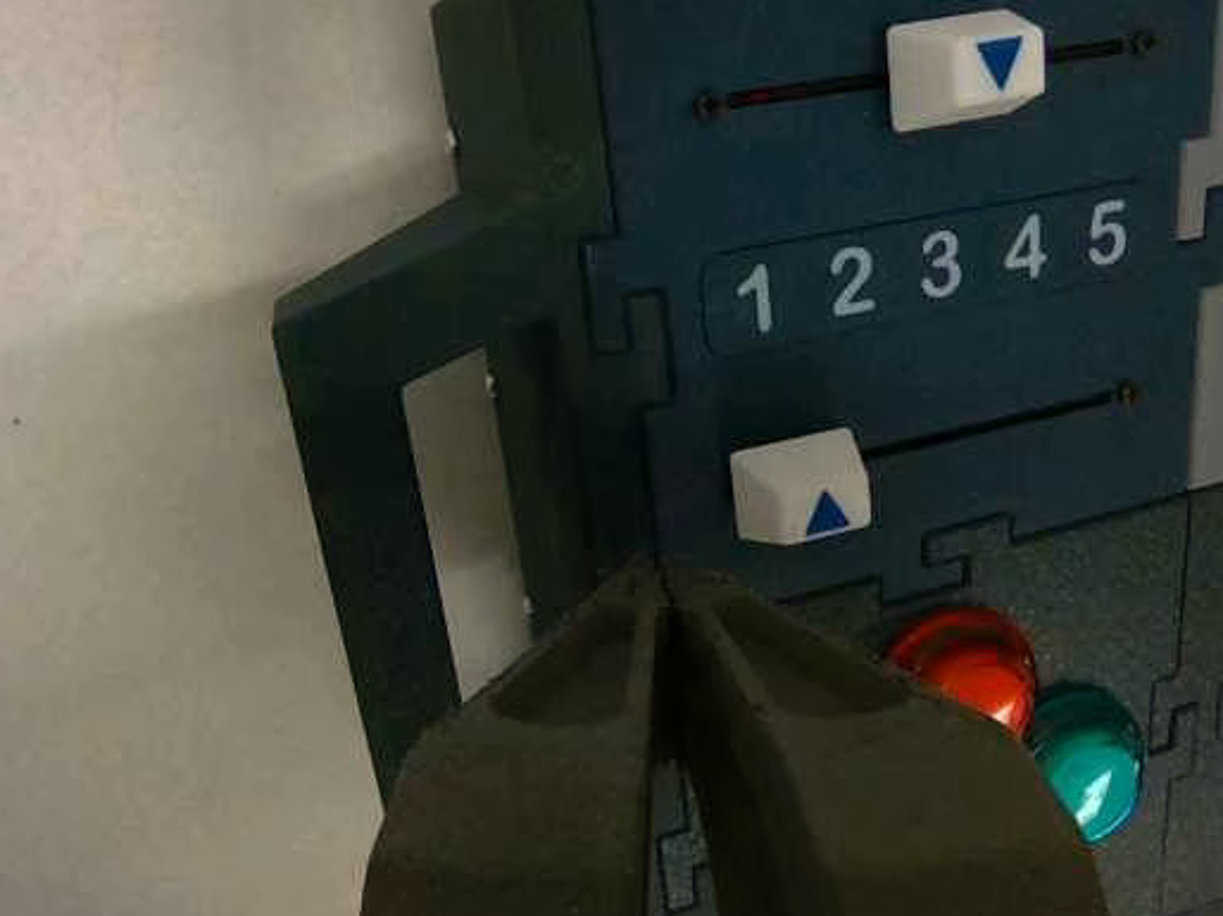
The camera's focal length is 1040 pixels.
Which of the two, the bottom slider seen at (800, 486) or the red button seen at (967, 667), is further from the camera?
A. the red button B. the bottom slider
A. the red button
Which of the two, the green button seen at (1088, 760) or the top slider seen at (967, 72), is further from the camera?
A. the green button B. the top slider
A. the green button
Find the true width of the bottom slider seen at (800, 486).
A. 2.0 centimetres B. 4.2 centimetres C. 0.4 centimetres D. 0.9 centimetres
A. 2.0 centimetres
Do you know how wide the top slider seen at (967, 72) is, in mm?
14 millimetres
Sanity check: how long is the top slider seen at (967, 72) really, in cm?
2.0 centimetres
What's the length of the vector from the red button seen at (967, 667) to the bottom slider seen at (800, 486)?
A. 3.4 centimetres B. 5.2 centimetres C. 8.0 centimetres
B. 5.2 centimetres
